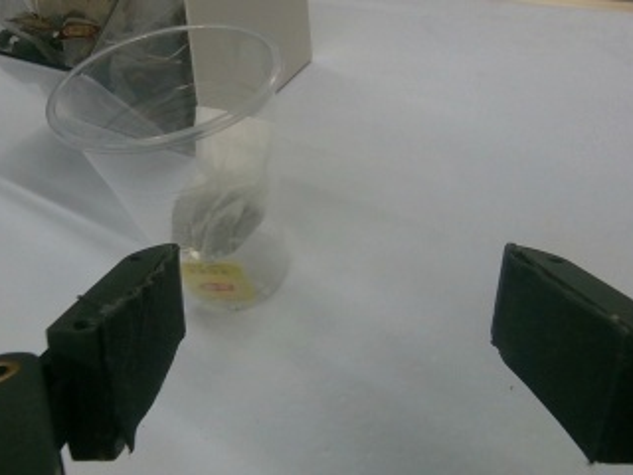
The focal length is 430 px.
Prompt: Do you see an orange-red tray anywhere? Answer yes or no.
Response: No

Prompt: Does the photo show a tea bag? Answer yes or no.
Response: Yes

